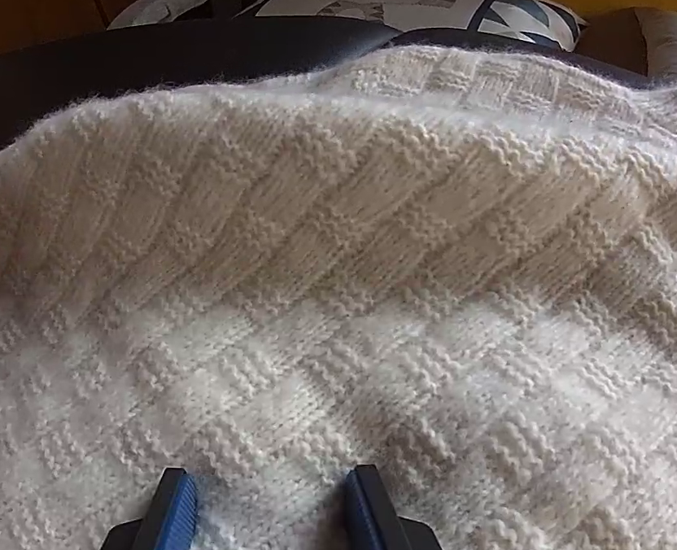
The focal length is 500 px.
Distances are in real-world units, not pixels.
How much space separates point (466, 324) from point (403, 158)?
0.050m

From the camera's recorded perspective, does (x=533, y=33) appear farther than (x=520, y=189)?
Yes

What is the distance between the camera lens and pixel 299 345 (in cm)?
13.6

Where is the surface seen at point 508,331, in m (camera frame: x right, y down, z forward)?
(0.047, 0.014, 0.131)

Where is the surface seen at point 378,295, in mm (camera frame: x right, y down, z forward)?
(11, 6, 141)

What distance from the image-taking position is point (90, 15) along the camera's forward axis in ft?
3.356

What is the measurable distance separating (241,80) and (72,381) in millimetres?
242

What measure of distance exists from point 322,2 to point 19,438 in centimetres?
69.2

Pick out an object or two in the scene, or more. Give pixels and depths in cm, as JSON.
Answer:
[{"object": "cream knitted sweater", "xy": [360, 300], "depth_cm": 14.1}, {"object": "printed cushion", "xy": [408, 4], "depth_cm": 60.2}]

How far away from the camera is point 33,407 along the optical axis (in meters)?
0.131

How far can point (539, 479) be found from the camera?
10.2 centimetres

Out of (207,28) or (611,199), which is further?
(207,28)

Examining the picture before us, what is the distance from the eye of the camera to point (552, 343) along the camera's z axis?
0.419 ft

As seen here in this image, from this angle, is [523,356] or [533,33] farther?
[533,33]

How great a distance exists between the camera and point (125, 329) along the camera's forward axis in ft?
0.470

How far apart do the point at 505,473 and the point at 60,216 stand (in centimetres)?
15.9

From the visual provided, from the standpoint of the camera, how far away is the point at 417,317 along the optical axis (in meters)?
0.137

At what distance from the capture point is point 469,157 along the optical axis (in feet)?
0.459
